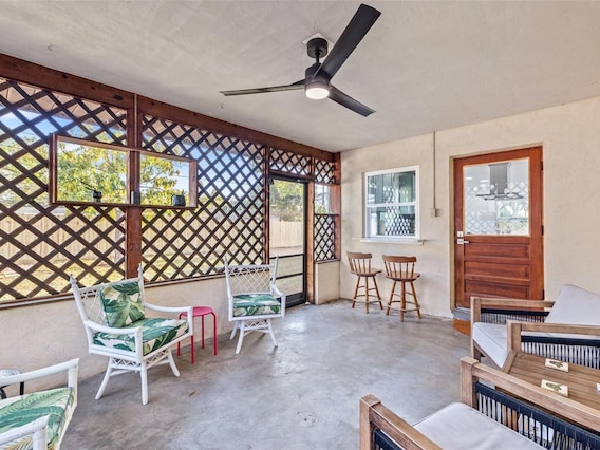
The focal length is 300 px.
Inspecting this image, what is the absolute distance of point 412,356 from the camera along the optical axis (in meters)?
2.61

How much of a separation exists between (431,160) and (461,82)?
1.46 metres

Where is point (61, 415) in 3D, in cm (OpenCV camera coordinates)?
(-101, 81, 130)

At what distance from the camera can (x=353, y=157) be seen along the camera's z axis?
4631 mm

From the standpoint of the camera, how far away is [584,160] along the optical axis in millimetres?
2719

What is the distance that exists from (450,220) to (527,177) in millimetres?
900

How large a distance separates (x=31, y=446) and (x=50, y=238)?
1641 mm

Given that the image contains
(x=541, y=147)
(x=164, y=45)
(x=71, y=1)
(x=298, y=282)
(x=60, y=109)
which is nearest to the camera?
(x=71, y=1)

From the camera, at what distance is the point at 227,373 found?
7.85 feet

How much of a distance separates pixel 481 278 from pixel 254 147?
3.18m

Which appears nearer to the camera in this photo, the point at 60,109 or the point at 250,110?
the point at 60,109

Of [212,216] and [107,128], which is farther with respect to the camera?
[212,216]

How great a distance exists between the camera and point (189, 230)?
3118mm

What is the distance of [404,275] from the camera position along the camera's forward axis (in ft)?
12.8

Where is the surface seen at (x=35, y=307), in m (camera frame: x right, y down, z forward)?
(-1.89, 0.59, 2.18)

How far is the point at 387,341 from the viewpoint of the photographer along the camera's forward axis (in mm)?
2952

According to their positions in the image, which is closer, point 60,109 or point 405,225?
point 60,109

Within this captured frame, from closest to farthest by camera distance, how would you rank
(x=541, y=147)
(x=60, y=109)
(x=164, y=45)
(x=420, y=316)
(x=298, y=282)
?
(x=164, y=45) < (x=60, y=109) < (x=541, y=147) < (x=420, y=316) < (x=298, y=282)

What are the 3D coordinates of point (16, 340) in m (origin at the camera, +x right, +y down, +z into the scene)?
(-1.95, 0.80, 2.11)

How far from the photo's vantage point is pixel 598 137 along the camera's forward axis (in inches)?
104

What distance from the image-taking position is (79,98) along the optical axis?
2.44 metres

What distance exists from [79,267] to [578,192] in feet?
14.7

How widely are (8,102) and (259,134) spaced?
222 centimetres
